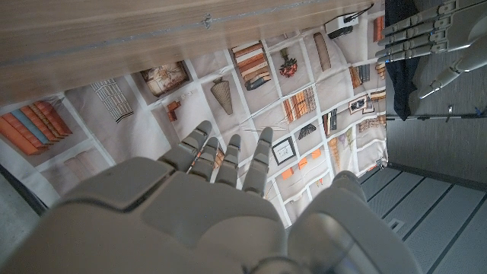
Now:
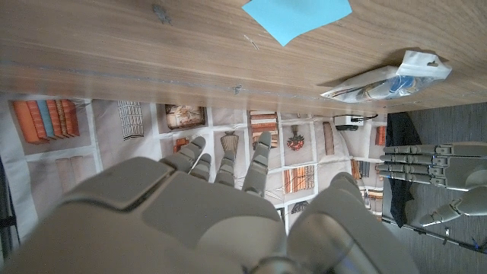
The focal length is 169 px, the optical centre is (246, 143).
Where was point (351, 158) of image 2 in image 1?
[350, 66]
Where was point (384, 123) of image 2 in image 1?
[382, 12]
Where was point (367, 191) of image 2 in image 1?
[369, 95]
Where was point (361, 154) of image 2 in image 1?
[360, 57]
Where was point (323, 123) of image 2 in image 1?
[314, 36]
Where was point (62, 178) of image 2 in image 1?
[79, 176]
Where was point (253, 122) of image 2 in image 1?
[238, 60]
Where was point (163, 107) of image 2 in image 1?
[139, 76]
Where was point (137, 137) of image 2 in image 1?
[128, 116]
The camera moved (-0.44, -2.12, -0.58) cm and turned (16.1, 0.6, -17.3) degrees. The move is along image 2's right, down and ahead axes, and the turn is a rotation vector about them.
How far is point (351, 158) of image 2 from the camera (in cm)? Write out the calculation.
Match in image 1: (350, 66)
Lens distortion: small, but non-square pixels can throw off triangulation
Depth ≈ 94.3 cm
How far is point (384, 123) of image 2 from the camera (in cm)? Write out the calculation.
Match in image 1: (382, 12)
Lens distortion: small, but non-square pixels can throw off triangulation
Depth ≈ 100.5 cm
